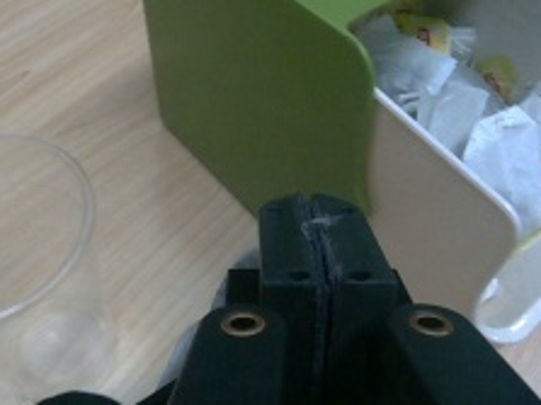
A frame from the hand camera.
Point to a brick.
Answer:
not visible
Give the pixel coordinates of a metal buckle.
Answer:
not in view
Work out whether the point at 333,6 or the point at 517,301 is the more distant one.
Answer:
point at 517,301
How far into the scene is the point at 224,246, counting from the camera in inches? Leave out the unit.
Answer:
10.1
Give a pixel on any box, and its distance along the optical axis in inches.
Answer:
433,204, 6.4 inches
